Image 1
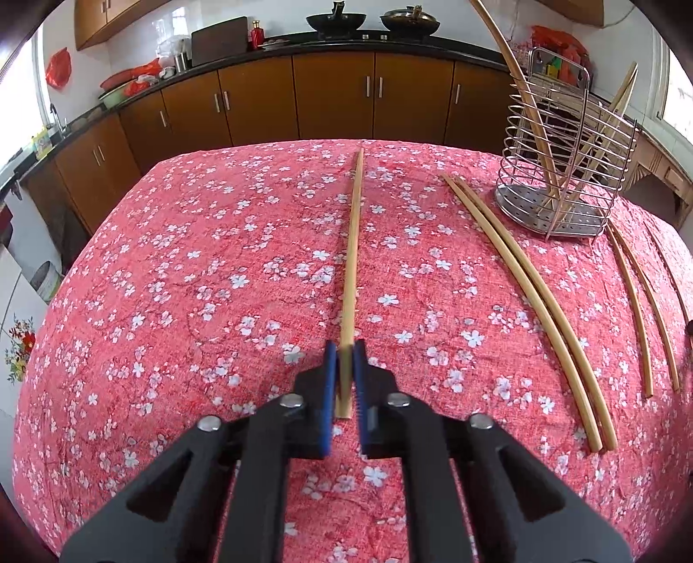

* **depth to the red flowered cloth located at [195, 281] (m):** 0.160
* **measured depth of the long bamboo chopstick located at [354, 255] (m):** 0.166
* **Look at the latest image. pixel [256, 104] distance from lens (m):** 1.057
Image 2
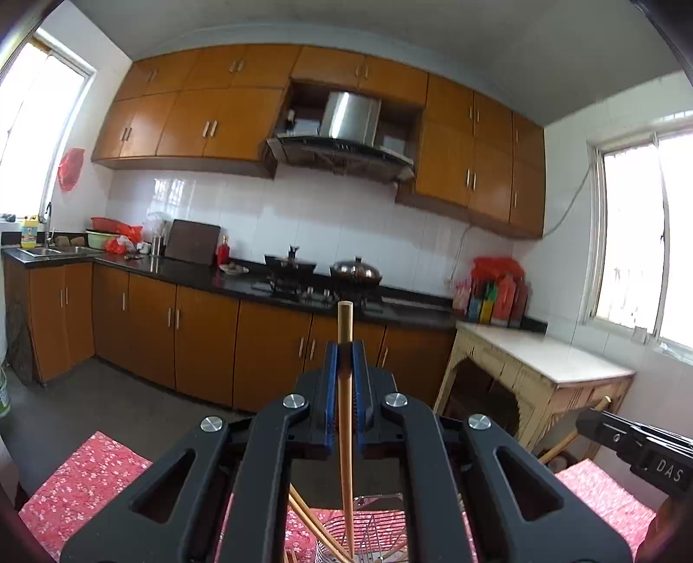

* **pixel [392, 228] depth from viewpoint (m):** 1.871
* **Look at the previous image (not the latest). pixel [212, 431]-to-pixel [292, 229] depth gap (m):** 0.130
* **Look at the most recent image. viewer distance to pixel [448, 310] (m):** 1.832
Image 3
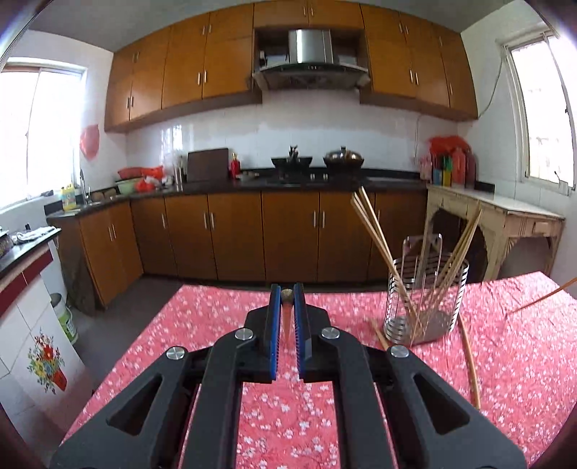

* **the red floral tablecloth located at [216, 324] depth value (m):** 0.372
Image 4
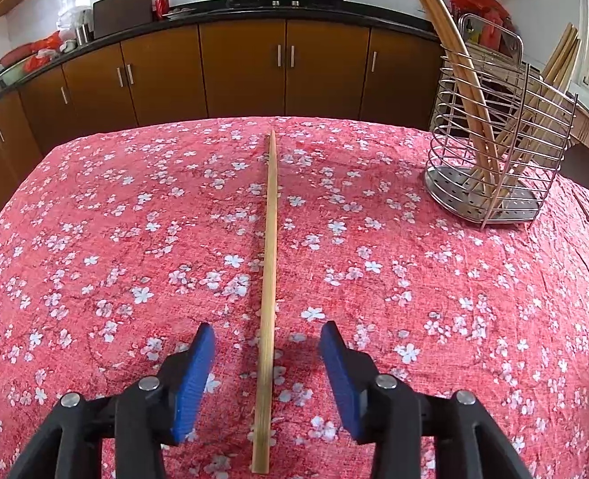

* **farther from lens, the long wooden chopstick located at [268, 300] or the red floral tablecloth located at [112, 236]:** red floral tablecloth
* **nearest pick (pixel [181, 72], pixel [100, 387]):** pixel [100, 387]
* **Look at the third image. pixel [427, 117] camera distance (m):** 1.642
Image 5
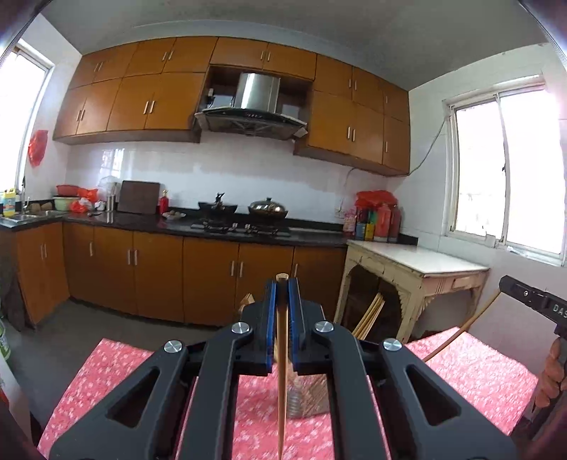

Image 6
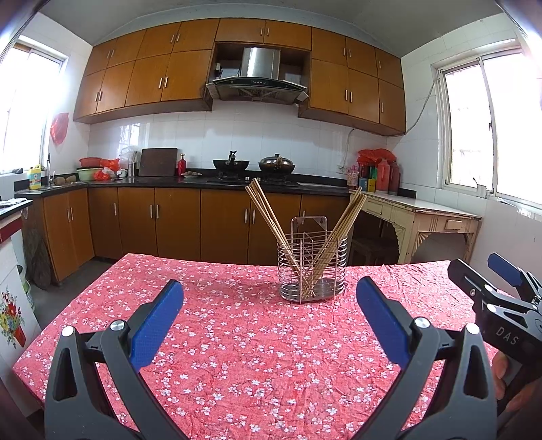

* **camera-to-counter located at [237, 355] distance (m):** 0.255
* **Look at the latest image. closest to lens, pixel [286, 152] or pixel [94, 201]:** pixel [94, 201]
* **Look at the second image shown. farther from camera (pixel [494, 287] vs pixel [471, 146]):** pixel [494, 287]
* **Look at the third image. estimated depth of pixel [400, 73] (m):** 1.235
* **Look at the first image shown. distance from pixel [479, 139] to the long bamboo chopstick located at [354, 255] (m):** 1.432
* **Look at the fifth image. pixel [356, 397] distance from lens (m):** 0.044
